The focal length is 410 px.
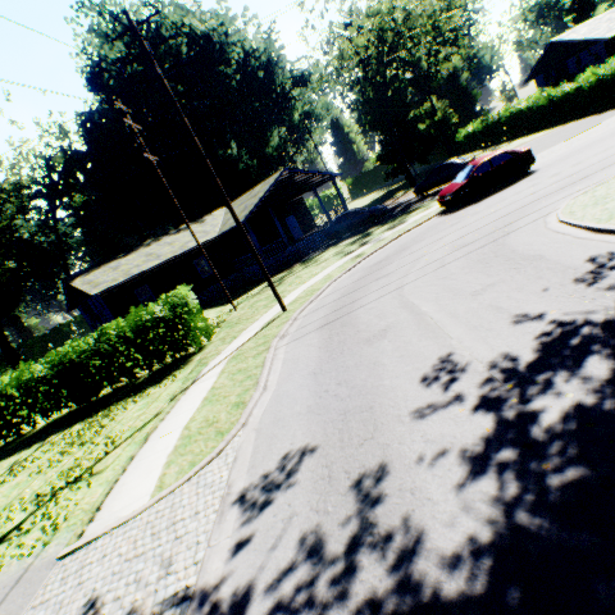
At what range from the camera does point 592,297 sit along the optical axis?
675 centimetres

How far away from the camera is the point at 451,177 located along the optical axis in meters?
28.6

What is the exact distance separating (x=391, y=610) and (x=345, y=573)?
0.69 meters

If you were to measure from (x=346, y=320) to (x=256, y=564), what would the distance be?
7724 millimetres

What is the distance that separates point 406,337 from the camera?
894 centimetres

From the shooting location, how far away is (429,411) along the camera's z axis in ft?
20.0

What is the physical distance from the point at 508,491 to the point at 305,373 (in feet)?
20.0

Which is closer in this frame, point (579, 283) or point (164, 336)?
point (579, 283)

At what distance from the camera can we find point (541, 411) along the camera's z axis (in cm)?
498

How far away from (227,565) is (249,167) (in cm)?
4659

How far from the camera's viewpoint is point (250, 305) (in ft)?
72.7

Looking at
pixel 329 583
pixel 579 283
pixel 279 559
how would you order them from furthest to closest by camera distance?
pixel 579 283, pixel 279 559, pixel 329 583

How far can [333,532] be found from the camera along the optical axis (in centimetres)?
489

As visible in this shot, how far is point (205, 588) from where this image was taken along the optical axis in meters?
5.10

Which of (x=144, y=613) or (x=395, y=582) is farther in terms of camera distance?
(x=144, y=613)

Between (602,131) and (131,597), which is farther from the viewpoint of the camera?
(602,131)

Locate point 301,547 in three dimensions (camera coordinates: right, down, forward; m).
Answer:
(-0.06, 2.82, 4.93)

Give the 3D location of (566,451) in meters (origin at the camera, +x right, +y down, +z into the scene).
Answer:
(2.78, 1.54, 4.29)

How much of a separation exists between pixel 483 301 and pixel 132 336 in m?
15.6

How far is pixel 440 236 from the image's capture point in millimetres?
16242

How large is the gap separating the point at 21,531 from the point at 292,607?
27.3 ft

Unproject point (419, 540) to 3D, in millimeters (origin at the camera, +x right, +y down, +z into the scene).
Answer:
(1160, 2383, 4228)

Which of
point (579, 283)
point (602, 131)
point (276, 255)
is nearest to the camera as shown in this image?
point (579, 283)
